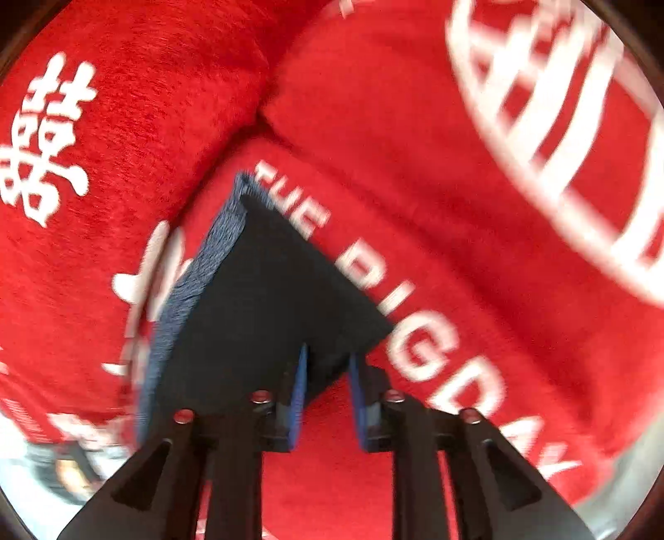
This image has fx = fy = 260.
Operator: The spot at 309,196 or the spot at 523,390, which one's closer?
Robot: spot at 523,390
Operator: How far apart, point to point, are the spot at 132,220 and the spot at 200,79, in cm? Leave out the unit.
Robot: 15.5
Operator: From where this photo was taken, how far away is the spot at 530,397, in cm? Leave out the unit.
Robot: 9.8
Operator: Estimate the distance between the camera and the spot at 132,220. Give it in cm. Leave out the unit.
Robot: 20.0
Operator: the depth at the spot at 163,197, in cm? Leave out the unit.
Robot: 20.5
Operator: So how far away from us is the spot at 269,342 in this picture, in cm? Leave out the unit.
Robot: 16.3
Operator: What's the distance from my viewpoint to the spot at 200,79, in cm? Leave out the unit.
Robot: 16.0
